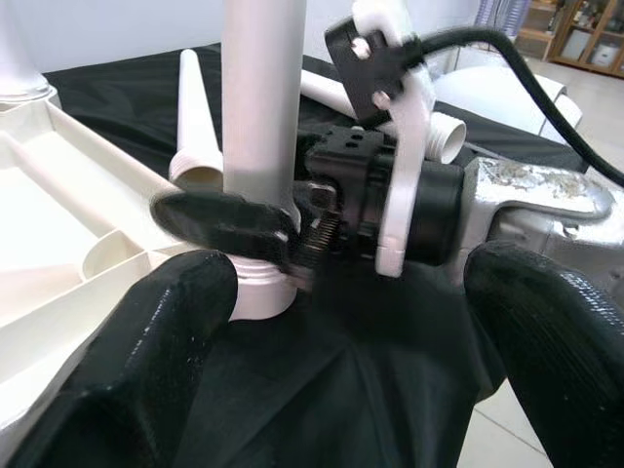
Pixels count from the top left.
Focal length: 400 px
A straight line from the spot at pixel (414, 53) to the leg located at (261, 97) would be 0.06 meters long.
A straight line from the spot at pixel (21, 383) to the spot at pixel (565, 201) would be 0.22 meters long.
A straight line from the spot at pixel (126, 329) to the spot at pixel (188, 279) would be 0.02 meters long.
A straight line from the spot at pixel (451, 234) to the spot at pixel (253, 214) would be 0.08 meters long.
